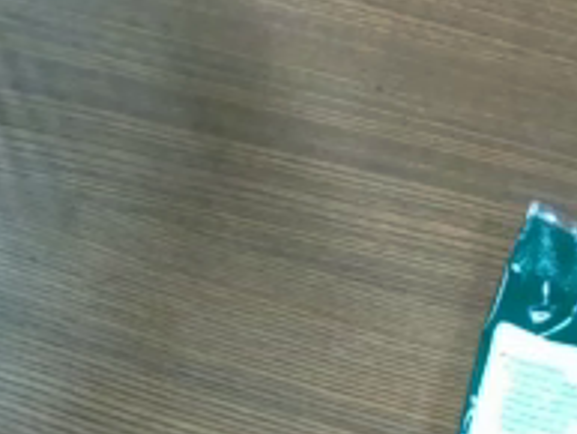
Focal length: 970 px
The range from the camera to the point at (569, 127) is 0.37 metres.
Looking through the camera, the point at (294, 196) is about 0.36 metres away.
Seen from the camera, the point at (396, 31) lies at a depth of 0.38 metres.
